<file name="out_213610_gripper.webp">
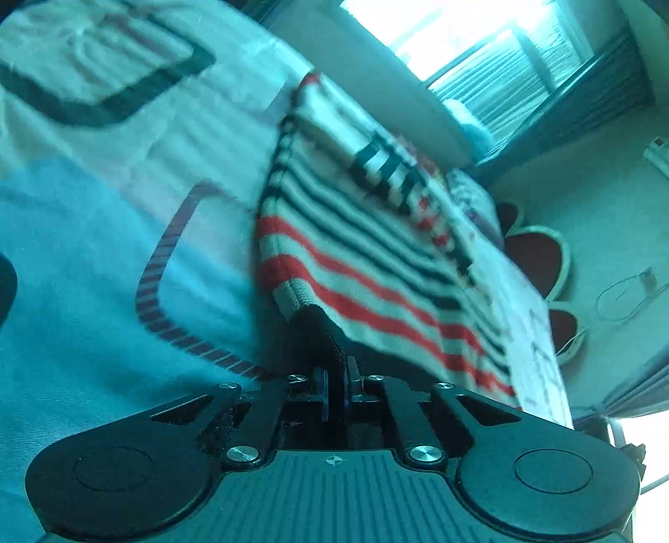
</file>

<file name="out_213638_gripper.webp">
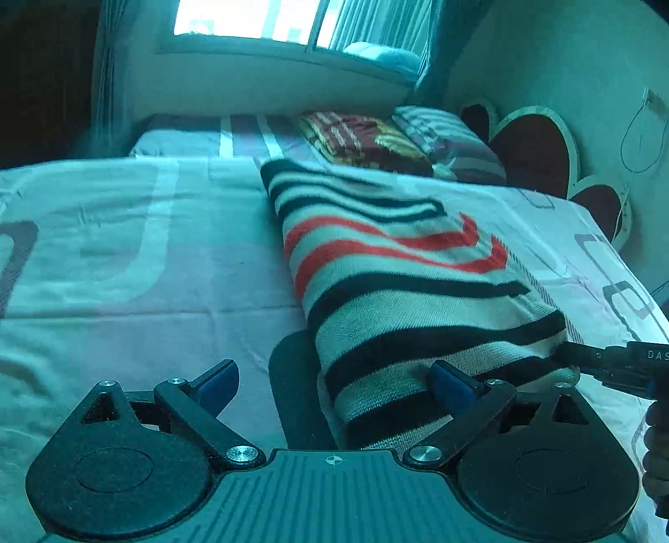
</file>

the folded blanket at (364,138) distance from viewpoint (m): 1.26
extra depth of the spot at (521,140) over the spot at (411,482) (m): 1.44
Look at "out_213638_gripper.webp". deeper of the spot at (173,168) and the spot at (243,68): spot at (243,68)
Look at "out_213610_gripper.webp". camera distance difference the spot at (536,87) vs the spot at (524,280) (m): 0.89
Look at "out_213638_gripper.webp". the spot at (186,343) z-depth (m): 0.19
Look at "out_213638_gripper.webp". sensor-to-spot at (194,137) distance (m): 1.18
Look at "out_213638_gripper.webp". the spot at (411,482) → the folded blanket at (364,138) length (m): 1.39
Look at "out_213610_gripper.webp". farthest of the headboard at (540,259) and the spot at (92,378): headboard at (540,259)
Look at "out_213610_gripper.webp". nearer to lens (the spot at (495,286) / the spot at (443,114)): spot at (495,286)
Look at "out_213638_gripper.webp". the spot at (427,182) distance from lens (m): 0.52
